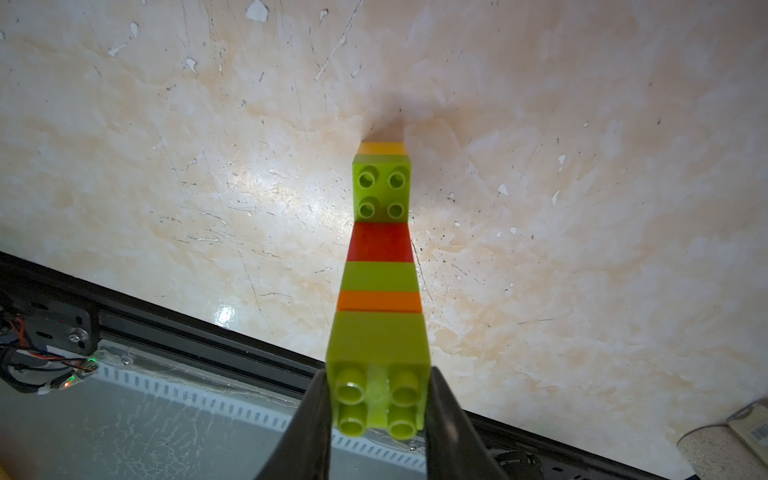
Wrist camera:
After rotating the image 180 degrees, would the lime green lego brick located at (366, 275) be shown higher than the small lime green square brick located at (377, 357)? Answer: No.
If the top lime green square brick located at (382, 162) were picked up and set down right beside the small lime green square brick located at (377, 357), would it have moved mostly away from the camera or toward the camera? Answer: Toward the camera.
